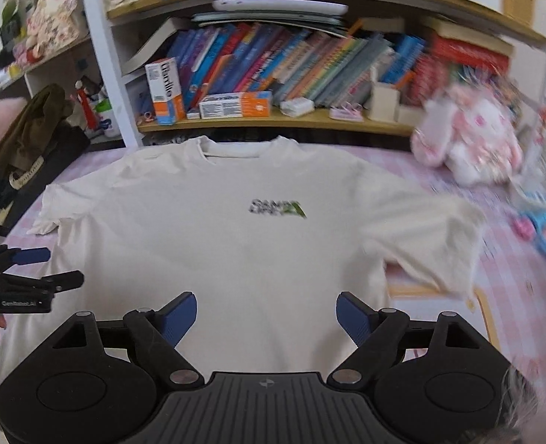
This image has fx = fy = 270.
In this image, the depth of the T-shirt at (237, 250) is roughly 13.1 inches.
The point at (156, 212) lies at roughly 15.6 inches from the camera.
Measured from the camera, the farther of the point at (286, 179) and the point at (292, 302) is the point at (286, 179).
Comparing the point at (248, 111) and the point at (75, 219), the smaller distance from the camera belongs to the point at (75, 219).
In this image, the depth of the point at (197, 157) is roughly 19.6 inches.
The distance from the camera to the point at (405, 256) is 12.3 inches.
